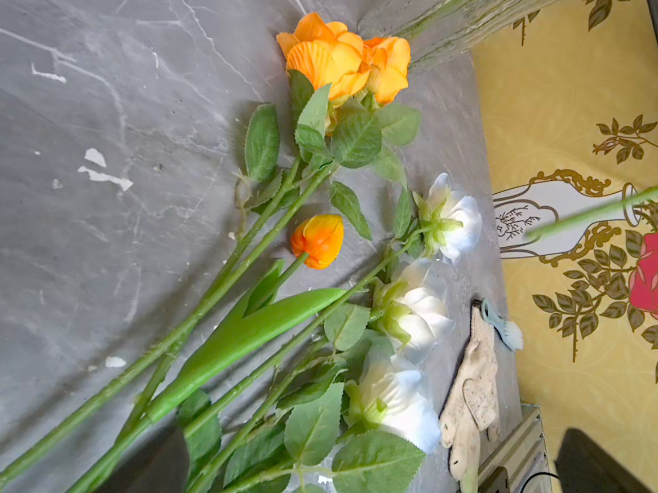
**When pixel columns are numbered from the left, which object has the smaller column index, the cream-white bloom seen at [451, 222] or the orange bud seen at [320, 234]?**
the orange bud

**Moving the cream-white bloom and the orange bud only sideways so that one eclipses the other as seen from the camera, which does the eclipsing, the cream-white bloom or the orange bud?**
the orange bud

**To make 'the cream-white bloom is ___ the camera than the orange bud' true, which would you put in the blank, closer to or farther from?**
farther from

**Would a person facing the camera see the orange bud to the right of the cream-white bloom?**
yes

